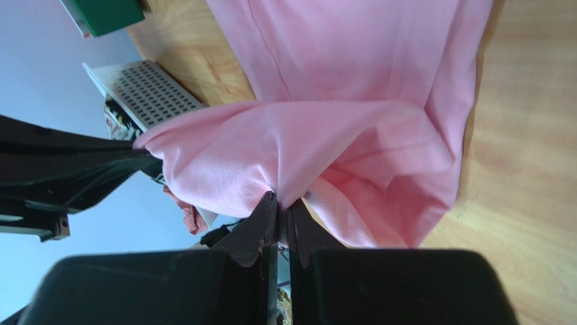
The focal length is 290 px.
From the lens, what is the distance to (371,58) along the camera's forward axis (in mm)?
178

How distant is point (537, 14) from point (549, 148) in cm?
6.4

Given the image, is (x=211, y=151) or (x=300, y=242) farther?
(x=211, y=151)

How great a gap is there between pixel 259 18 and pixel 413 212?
18.7 cm

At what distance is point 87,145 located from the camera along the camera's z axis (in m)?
0.209

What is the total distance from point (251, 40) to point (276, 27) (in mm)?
40

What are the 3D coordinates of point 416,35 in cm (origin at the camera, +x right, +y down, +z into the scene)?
(6.6, -6.6, 15.0)

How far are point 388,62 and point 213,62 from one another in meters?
0.248

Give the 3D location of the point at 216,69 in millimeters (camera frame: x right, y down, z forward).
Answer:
(-90, -116, 363)

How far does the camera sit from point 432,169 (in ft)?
0.609

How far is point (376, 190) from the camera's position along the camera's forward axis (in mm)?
214

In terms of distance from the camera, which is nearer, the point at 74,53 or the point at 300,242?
the point at 300,242

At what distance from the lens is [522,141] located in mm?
147

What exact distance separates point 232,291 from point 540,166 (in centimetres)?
17.2

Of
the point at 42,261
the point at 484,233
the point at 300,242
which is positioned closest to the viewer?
the point at 300,242

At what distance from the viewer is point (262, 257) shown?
66 mm

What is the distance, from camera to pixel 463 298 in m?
0.031

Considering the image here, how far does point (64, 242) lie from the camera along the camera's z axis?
2.237 feet

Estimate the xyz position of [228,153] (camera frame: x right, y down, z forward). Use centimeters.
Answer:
(-3.5, -0.5, 16.8)

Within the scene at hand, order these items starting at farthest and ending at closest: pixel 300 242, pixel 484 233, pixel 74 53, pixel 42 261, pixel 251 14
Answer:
pixel 42 261 → pixel 74 53 → pixel 251 14 → pixel 484 233 → pixel 300 242

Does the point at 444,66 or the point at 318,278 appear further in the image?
the point at 444,66

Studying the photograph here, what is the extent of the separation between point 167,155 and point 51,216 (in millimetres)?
107

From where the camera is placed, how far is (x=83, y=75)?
22.90 inches
